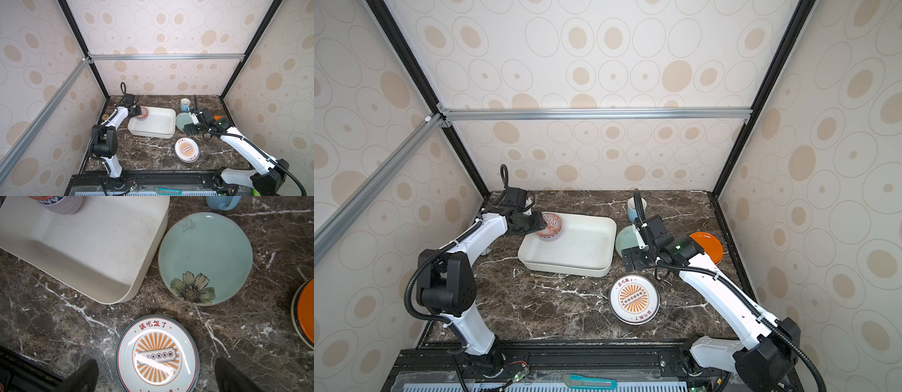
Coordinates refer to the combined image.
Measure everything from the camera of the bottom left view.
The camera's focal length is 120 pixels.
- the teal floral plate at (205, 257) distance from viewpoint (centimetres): 28.2
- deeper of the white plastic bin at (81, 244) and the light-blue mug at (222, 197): white plastic bin
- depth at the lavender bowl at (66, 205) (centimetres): 29.4
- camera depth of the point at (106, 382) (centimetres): 28.7
